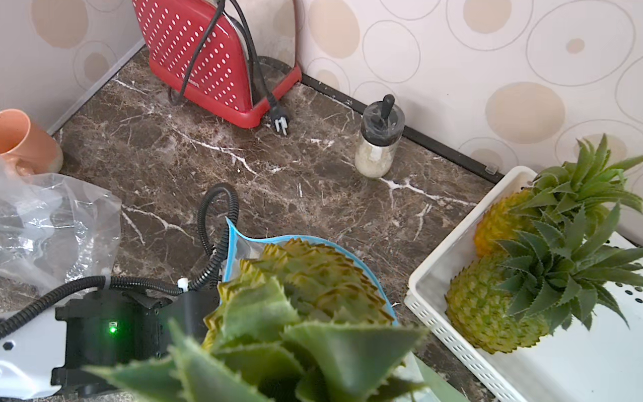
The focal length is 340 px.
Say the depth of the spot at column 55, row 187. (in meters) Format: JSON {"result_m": 0.455}
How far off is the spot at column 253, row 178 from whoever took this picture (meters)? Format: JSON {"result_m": 0.609}
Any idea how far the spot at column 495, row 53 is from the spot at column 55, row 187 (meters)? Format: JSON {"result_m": 0.646}
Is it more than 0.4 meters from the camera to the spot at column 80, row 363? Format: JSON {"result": false}
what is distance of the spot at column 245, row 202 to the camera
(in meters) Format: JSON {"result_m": 0.587}
